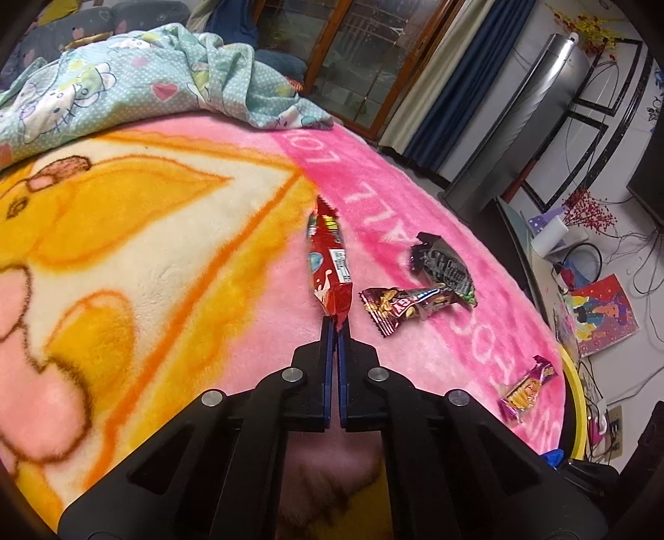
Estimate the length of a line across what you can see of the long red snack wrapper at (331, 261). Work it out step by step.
Physical size ≈ 2.1 cm
Edge pixels: (309, 266), (346, 259)
Apparent size = sqrt((346 - 309)^2 + (266 - 259)^2) = 38 px
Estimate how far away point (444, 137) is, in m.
1.680
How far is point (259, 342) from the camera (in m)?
0.117
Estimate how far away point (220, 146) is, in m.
0.212
